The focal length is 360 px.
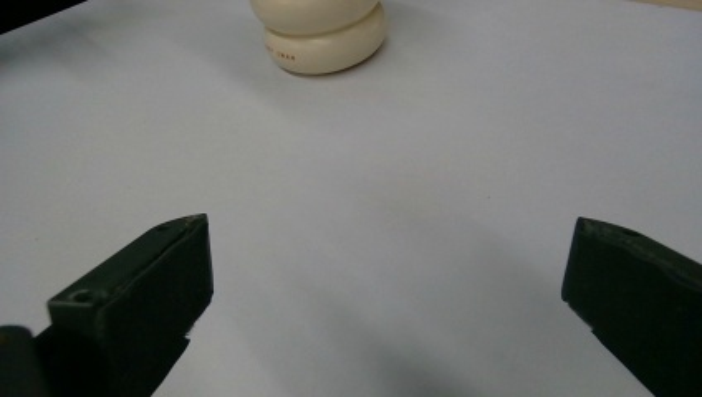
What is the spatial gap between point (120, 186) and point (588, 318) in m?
0.265

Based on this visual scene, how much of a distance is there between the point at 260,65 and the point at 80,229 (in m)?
0.185

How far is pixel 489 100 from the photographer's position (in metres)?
0.239

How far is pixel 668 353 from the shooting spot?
0.063 metres

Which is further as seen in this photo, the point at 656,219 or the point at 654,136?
the point at 654,136

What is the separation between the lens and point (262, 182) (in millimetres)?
222

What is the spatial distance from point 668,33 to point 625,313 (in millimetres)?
291

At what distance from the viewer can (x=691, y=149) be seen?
0.188 metres

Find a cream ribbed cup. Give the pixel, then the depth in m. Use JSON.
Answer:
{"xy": [325, 33], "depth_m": 0.258}

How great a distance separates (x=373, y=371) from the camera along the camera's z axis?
0.144 metres

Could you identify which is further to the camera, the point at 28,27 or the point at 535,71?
the point at 28,27

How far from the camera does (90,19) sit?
44.0 cm

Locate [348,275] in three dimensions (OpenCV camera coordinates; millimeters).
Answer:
(-1, 37, 173)

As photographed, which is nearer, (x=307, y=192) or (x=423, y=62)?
(x=307, y=192)

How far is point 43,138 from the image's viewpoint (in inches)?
11.45

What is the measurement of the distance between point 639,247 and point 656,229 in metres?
0.125

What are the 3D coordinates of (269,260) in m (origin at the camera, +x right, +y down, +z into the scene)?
(-0.042, 0.032, 0.186)

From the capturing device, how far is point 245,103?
0.914ft
